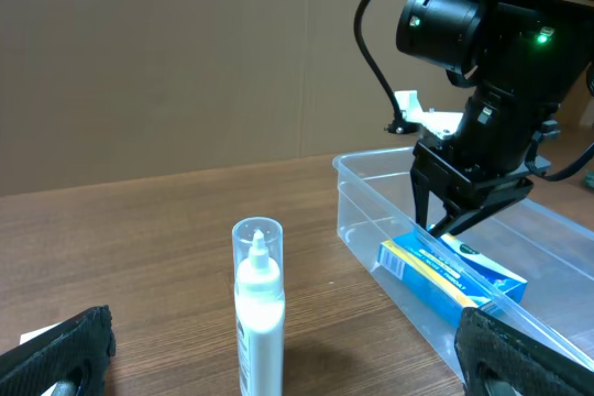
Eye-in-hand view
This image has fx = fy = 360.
1. Does the end effector need a leftward or rightward shift to align with the container at column 575, row 312?
a: left
b: right
b
2. After going 0.3 m forward, am I still short of the container at column 575, row 312?
a: No
b: Yes
a
